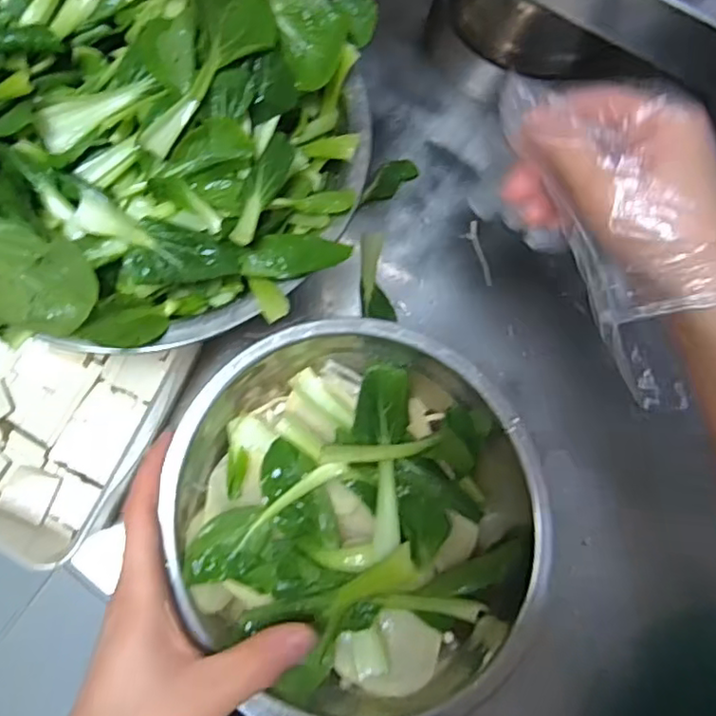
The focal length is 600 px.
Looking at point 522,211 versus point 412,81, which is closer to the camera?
point 522,211

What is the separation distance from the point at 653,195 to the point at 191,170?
0.820 ft

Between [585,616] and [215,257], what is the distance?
451 millimetres

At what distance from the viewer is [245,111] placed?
14.46 inches

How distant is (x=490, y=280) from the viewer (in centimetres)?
59.8

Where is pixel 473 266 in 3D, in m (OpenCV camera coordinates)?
(0.109, -0.095, 0.600)

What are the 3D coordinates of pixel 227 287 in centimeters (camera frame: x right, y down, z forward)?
(-8.5, -4.7, 37.9)

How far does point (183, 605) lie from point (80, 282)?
17.5 centimetres

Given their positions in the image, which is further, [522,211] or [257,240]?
[257,240]

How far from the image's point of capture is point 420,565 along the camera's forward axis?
1.096ft

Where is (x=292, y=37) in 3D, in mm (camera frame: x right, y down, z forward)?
(-46, -229, 396)

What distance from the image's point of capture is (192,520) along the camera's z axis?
33.1 centimetres

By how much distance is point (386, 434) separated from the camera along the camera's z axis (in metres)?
0.340

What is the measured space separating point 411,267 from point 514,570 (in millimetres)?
322

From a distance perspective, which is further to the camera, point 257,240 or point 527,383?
point 527,383

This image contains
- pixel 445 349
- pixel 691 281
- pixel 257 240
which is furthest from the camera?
pixel 445 349

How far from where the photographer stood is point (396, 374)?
13.83 inches

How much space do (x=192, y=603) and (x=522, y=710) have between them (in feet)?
1.154

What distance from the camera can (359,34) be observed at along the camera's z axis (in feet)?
1.358

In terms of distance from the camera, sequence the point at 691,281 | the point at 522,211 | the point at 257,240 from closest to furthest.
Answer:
the point at 691,281 → the point at 522,211 → the point at 257,240

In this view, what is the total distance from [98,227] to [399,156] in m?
0.367

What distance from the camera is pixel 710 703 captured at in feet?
1.797

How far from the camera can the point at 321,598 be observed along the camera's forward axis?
1.060 ft
